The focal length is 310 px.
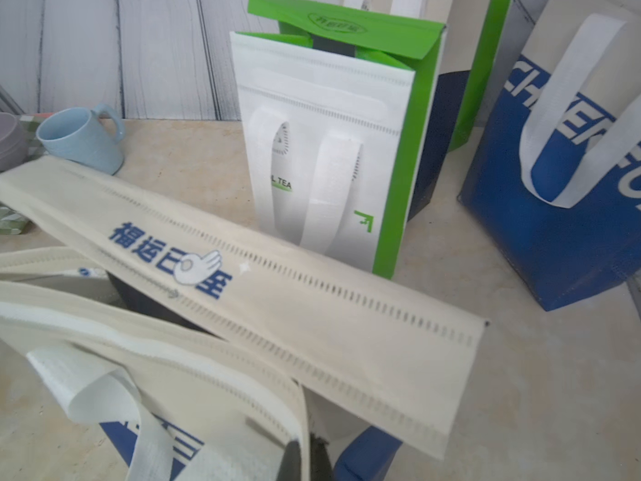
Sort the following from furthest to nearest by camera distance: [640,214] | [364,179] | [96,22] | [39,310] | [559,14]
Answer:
[96,22] → [559,14] → [640,214] → [364,179] → [39,310]

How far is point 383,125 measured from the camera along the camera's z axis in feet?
0.595

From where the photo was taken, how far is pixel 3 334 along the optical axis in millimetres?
154

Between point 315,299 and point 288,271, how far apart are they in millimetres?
18

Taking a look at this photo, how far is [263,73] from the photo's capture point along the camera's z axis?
0.196 meters

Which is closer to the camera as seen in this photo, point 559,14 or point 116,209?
point 116,209

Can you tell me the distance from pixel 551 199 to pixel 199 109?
0.603 meters

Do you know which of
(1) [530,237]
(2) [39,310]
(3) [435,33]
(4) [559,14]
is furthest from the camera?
(1) [530,237]

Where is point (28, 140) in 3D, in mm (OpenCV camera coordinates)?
(-567, -179, 589)

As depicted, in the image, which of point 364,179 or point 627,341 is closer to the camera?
point 364,179

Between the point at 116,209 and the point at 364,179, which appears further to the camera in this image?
the point at 364,179

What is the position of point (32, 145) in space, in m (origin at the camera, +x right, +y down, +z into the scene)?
(-0.551, -0.168, 0.580)

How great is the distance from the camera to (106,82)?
2.004ft

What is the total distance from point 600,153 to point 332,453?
30.0 centimetres

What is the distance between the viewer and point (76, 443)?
0.302 metres

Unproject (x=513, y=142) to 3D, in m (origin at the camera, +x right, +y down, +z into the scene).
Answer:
(0.204, -0.095, 0.347)

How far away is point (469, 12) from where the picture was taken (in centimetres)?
27.2

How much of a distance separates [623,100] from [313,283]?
0.286 m

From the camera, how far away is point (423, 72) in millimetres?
181

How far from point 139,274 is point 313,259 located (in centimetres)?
7.8

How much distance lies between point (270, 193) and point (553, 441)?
0.347m

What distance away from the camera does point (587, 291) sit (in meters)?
0.336

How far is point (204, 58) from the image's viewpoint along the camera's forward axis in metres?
0.565
